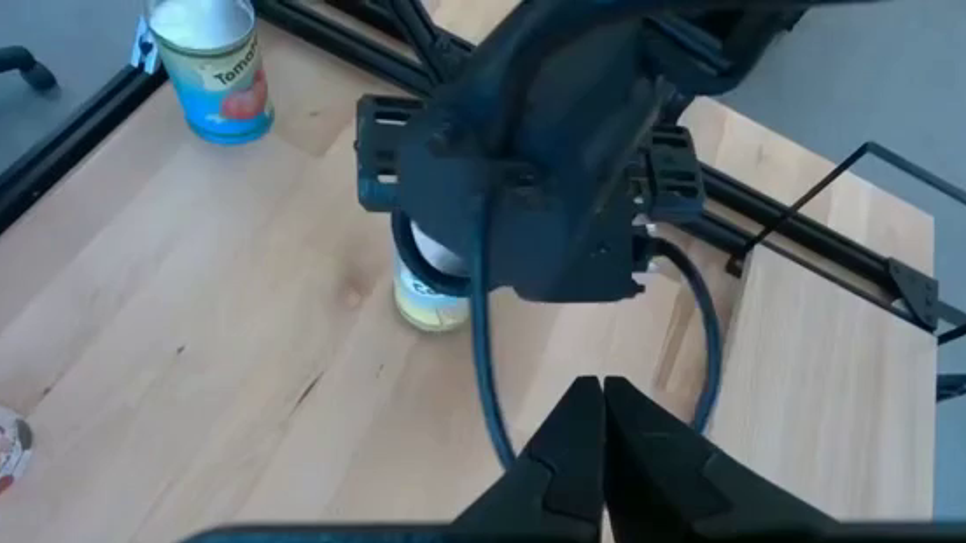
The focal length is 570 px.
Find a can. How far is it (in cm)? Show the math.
Position in the image: (203, 28)
Endpoints: (171, 76), (260, 58)
Size in the image = √((260 - 171)² + (76 - 58)²) = 91 px
True size ≈ 6.1 cm
Distance = focal length × true size / size in the image = 570 × 6.1 / 91 = 38.2 cm
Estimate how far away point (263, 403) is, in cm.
38.6
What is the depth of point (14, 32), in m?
1.321
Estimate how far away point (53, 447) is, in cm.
34.4
